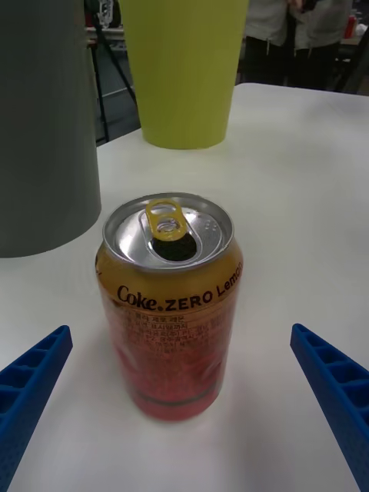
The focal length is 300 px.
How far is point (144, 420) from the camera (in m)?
0.19
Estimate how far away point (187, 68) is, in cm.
43.4
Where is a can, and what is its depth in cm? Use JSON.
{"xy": [168, 286], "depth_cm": 11.2}
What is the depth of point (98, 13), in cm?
274.8
